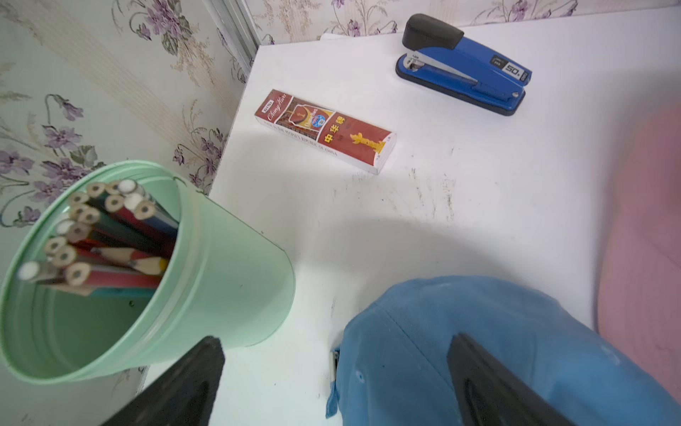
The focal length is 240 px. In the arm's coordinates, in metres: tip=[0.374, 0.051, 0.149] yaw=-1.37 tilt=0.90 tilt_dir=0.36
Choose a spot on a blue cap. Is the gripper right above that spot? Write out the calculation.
Blue cap: pixel (393, 386)
Where the gripper would land: (356, 337)
Error right in the picture ≈ 0.022 m
Error up in the picture ≈ -0.020 m
Picture right, in the arm's axes = (cos(yaw), sin(yaw)) = (cos(-1.37), sin(-1.37)) = (0.199, -0.980)
Picture up, in the arm's axes = (-sin(yaw), cos(yaw)) = (0.980, 0.199)
Move = error right × picture right + error up × picture up = 0.022 × (0.199, -0.980) + (-0.020) × (0.980, 0.199) = (-0.015, -0.026) m
New position = tip + move = (0.374, 0.051) + (-0.015, -0.026) = (0.359, 0.025) m
Length of the move = √((-0.015)² + (-0.026)²) = 0.030 m
Lined up (within 0.02 m)? 0.030 ≥ 0.02, so no
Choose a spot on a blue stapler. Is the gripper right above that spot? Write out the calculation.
Blue stapler: pixel (450, 64)
Where the gripper would land: (356, 337)
Error right in the picture ≈ 0.113 m
Error up in the picture ≈ 0.261 m
Picture right, in the arm's axes = (cos(yaw), sin(yaw)) = (cos(-1.37), sin(-1.37)) = (0.199, -0.980)
Picture up, in the arm's axes = (-sin(yaw), cos(yaw)) = (0.980, 0.199)
Move = error right × picture right + error up × picture up = 0.113 × (0.199, -0.980) + 0.261 × (0.980, 0.199) = (0.278, -0.059) m
New position = tip + move = (0.374, 0.051) + (0.278, -0.059) = (0.652, -0.008) m
Length of the move = √(0.278² + (-0.059)²) = 0.284 m
Lined up (within 0.02 m)? 0.284 ≥ 0.02, so no
